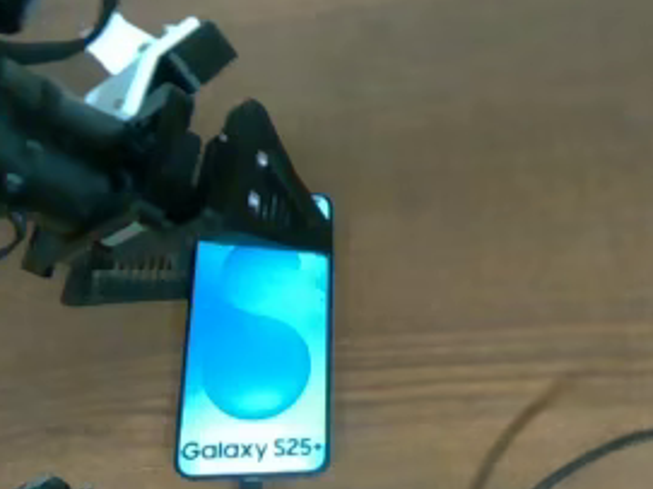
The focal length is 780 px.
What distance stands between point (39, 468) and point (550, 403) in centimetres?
27.2

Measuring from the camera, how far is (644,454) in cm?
36.2

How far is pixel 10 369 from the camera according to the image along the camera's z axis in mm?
479

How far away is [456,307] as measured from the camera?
1.380 feet

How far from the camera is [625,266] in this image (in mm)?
404

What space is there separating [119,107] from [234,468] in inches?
7.17

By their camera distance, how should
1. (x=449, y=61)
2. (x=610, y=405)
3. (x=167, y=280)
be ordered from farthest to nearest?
(x=449, y=61) → (x=167, y=280) → (x=610, y=405)

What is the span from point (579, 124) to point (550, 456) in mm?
197

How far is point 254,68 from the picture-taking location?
0.533 m

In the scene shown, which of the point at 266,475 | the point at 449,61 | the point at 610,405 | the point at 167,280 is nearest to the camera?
the point at 610,405

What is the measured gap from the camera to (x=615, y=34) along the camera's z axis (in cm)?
47.1

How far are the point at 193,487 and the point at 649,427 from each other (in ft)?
0.763

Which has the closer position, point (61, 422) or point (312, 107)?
point (61, 422)

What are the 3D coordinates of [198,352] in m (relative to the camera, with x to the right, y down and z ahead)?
(-0.065, 0.057, 0.434)

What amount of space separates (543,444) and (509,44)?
0.254 m

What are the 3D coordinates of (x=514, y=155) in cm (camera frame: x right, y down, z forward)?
(11.2, -5.3, 45.2)

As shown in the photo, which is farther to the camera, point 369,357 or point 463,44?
point 463,44

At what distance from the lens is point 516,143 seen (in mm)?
455

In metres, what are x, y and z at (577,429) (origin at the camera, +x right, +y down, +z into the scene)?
(0.125, 0.093, 0.375)

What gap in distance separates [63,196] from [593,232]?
0.265 m

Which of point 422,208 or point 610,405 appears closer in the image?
point 610,405

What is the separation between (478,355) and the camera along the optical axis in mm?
406

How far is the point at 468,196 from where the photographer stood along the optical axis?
449 millimetres
